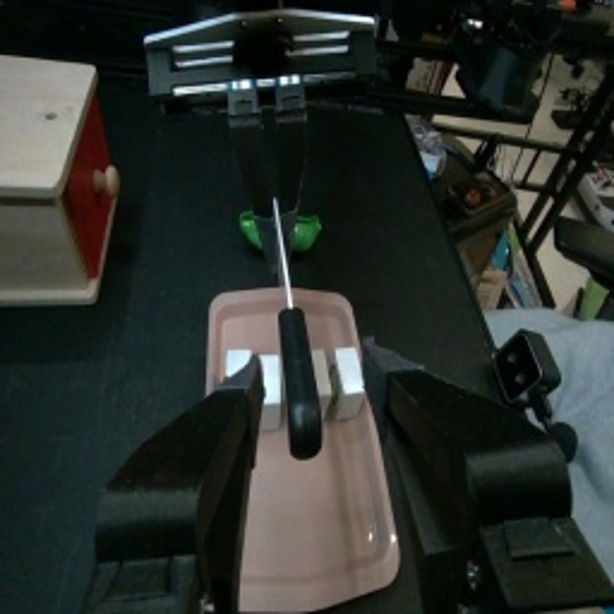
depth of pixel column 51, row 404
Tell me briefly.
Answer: Approximately 0.319 meters.
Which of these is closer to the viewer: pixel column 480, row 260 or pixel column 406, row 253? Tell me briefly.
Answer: Closer: pixel column 406, row 253
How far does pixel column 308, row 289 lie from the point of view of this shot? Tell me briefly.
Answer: 0.425 meters, roughly.
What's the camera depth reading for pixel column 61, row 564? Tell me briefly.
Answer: Estimated at 0.266 meters.
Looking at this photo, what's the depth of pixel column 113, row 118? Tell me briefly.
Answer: Depth: 0.527 meters.
